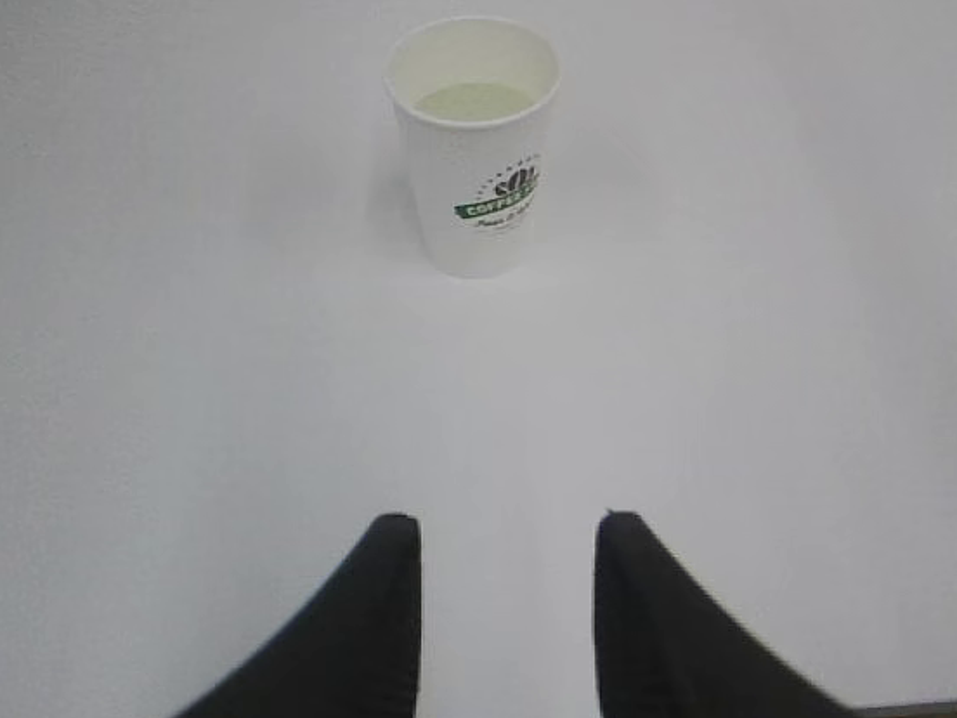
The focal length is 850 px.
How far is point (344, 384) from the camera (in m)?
0.434
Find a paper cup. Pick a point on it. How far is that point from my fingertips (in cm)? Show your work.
Where the fingertips would meet: pixel (508, 578), depth ≈ 12.0 cm
Paper cup: pixel (475, 146), depth ≈ 39.6 cm
Ahead = object depth − fingertip depth = 39.6 − 12.0 = 27.6 cm
Right of the fingertips ≈ -1.0 cm
Down from the fingertips ≈ -12.8 cm
Total distance = √(ahead² + right² + down²) = √(27.6² + (-1.0)² + (-12.8)²) = 30.4 cm
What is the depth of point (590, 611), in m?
0.359
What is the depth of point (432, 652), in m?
0.349
